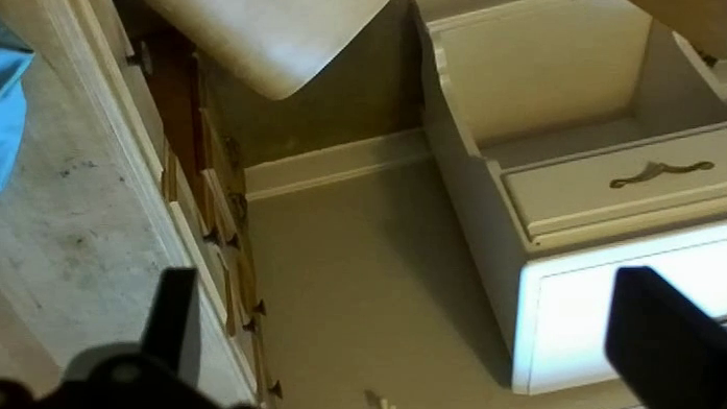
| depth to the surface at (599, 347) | 120.5 centimetres. |
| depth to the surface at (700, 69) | 135.9 centimetres. |
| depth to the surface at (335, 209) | 161.7 centimetres. |
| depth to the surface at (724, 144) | 115.3 centimetres. |
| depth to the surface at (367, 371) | 135.0 centimetres. |
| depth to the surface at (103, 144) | 63.6 centimetres. |
